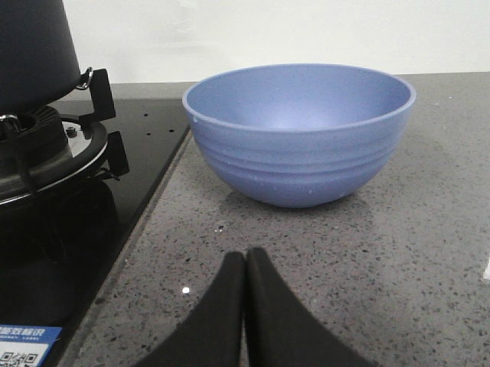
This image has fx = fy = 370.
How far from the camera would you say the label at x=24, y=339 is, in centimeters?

In this image, the depth of the label at x=24, y=339 is roughly 16.6 centimeters.

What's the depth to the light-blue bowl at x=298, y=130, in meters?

The z-distance from the camera to the light-blue bowl at x=298, y=130 is 0.192 meters.

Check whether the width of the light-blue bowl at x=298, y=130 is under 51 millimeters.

No.

